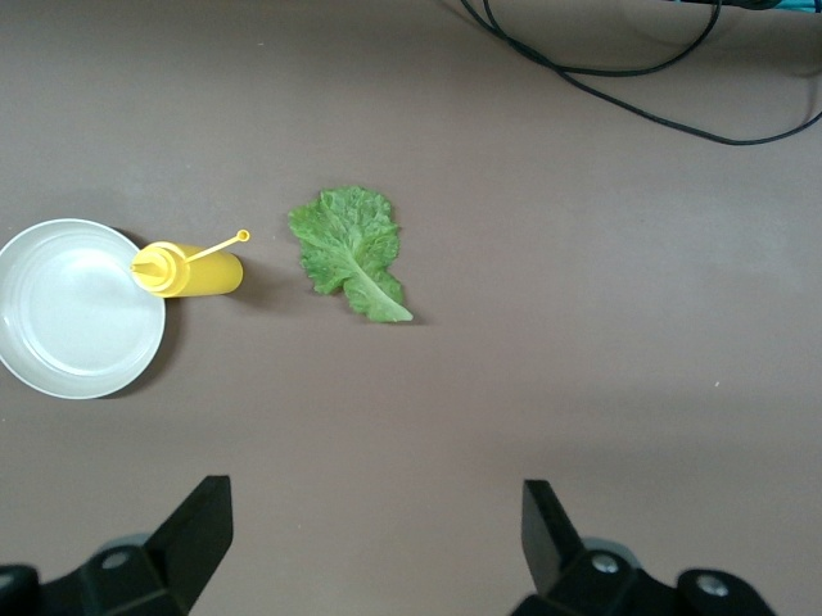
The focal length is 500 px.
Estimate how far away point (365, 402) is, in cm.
56.8
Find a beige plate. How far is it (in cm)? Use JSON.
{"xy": [78, 308], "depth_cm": 55.6}
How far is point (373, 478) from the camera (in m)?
0.573
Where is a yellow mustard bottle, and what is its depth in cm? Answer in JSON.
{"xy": [193, 270], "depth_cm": 43.2}
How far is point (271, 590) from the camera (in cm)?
58.2
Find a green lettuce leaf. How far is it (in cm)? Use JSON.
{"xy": [351, 252], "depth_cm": 53.8}
